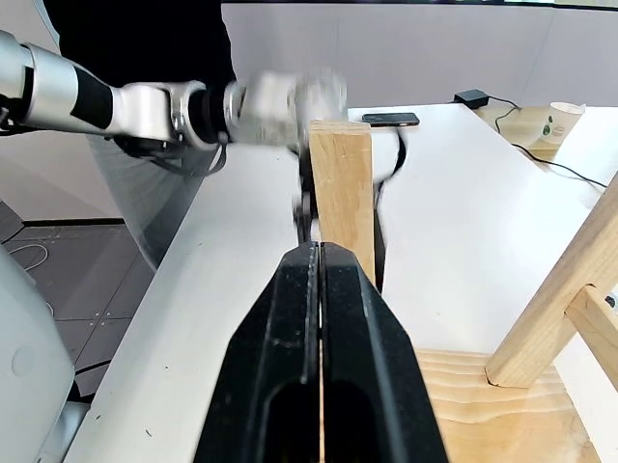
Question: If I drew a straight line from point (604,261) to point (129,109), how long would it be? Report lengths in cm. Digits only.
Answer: 44.0

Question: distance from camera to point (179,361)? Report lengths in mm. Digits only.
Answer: 309

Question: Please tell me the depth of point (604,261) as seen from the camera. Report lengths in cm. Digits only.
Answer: 17.6

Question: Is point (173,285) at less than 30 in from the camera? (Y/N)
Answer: Y

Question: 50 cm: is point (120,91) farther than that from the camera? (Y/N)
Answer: N

